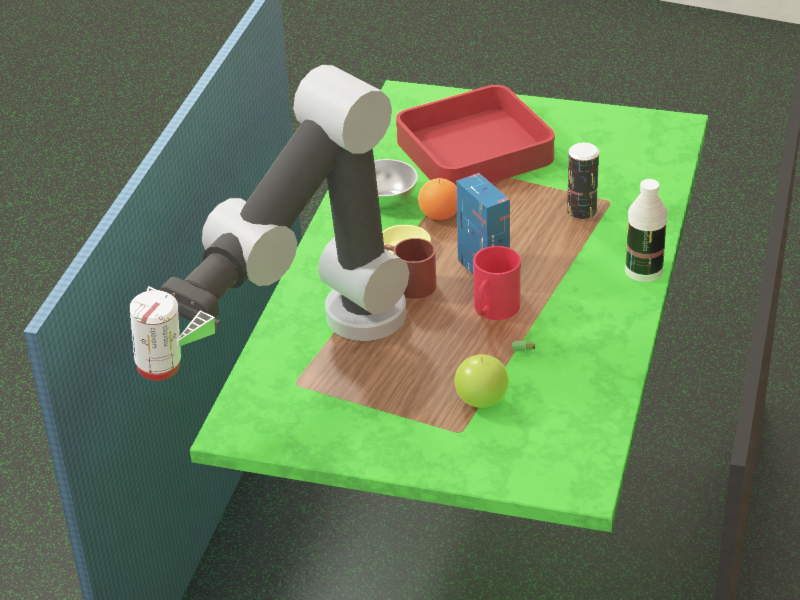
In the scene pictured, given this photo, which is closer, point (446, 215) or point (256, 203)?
point (256, 203)

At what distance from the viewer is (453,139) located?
3.22 metres

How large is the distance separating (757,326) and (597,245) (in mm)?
487

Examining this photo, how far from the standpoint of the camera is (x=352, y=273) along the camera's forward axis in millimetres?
2693

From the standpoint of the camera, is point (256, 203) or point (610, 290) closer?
point (256, 203)

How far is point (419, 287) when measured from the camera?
9.261 ft

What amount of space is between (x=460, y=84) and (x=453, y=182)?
68.82 inches

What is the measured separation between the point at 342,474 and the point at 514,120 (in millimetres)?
1014

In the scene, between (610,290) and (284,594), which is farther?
(284,594)

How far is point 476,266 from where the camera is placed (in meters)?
2.74

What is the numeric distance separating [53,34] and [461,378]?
2.90 meters

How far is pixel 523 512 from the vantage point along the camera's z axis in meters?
2.46

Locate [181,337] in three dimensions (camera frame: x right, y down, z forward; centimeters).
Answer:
(-31.9, 5.5, 245.6)

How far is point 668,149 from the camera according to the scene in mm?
3169

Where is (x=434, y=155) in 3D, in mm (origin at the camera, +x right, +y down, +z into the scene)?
(65, -273, 3175)

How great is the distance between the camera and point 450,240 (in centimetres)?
296.4

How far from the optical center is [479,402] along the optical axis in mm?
2579
